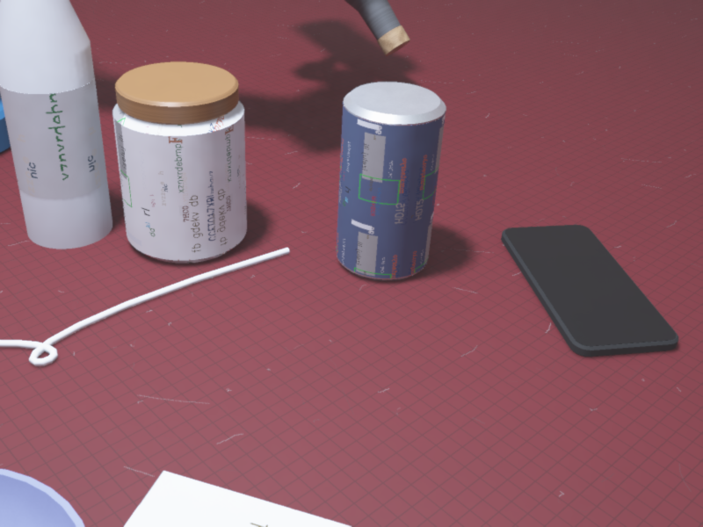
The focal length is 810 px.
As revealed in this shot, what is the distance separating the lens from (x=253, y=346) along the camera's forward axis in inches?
19.39

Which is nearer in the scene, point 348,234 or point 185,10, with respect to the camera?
point 348,234

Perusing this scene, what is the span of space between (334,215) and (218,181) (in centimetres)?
12.3

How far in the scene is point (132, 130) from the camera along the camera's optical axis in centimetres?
51.3

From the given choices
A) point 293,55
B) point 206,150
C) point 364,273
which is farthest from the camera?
point 293,55

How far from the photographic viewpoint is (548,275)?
22.10 inches

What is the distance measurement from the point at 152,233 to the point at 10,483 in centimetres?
22.7

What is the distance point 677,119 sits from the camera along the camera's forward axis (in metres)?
0.842

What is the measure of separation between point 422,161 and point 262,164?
8.99 inches

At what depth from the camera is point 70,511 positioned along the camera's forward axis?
341 millimetres

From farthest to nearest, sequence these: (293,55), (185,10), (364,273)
1. (185,10)
2. (293,55)
3. (364,273)

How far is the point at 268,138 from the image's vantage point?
2.465 feet

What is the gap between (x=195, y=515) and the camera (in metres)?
0.305

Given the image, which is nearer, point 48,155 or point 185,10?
point 48,155

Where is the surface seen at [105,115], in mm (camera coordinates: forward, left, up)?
(777, 235, 142)

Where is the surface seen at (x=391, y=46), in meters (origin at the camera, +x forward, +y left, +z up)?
(0.825, -0.041, 0.222)

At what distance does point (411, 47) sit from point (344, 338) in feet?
1.944

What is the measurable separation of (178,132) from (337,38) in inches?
21.85

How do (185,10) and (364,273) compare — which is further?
(185,10)

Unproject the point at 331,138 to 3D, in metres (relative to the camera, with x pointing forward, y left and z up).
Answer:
(0.758, 0.019, 0.117)

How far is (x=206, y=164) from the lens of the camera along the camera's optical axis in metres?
0.526

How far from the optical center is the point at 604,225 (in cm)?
64.3

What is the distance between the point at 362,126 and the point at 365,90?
0.121ft
